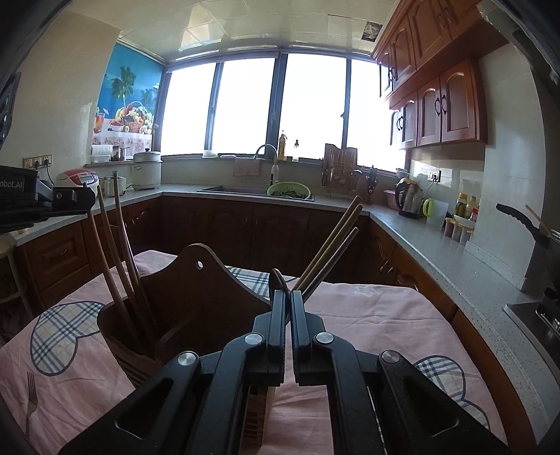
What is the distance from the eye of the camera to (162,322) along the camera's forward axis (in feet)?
0.560

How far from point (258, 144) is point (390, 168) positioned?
128.1 centimetres

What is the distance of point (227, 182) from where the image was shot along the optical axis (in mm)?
1866

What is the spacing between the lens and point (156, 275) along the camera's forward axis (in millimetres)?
167

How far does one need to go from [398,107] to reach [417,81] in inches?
20.14

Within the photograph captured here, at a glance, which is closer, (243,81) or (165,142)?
(243,81)

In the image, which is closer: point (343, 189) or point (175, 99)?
point (343, 189)

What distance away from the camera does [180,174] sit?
6.371 feet

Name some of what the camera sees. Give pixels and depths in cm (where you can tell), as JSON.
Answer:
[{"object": "grey kitchen counter", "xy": [438, 252], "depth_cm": 61.1}, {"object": "metal fork", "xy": [30, 397]}, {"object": "pink cloth", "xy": [368, 315], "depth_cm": 37.3}, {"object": "spoon", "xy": [277, 278], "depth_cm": 14.4}]

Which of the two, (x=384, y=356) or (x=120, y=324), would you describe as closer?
(x=384, y=356)

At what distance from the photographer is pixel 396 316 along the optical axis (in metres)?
0.363

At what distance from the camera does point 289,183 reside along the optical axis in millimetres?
1625

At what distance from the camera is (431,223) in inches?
40.34

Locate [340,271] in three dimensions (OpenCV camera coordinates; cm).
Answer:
(36.2, 19.9, 134.9)

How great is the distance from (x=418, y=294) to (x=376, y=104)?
1.942 metres

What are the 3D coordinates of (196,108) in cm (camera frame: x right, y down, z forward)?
(-93.3, -141.0, 185.2)

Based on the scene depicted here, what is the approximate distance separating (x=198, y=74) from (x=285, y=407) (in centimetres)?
270.6

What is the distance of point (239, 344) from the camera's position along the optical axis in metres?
0.071
